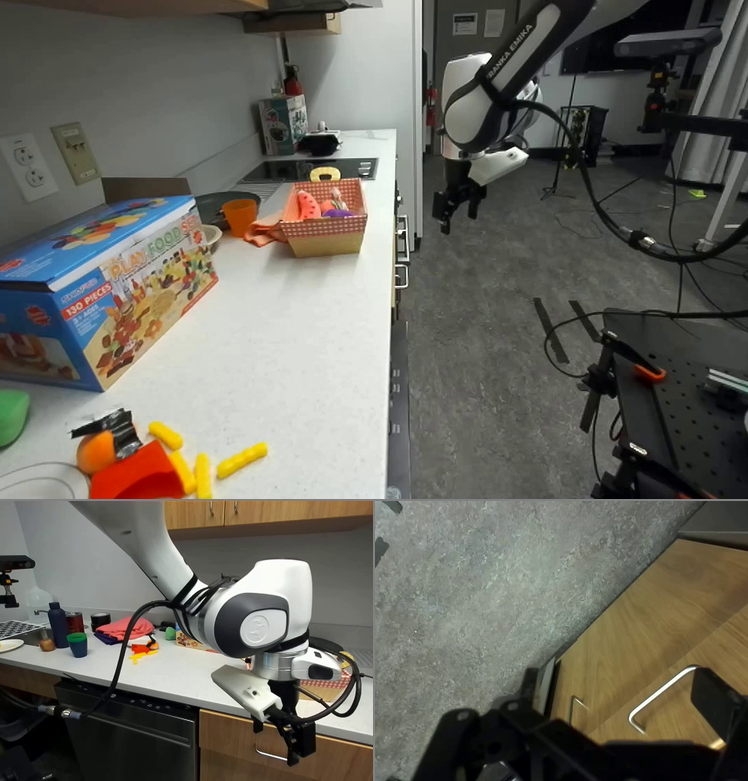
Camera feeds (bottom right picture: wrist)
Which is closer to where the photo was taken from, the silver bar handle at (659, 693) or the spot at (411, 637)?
silver bar handle at (659, 693)
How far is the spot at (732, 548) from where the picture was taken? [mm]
547
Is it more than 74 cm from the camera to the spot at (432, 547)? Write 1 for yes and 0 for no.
1
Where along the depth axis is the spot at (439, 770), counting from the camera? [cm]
8.3
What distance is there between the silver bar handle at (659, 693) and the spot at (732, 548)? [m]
0.371
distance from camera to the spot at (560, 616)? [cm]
113.9
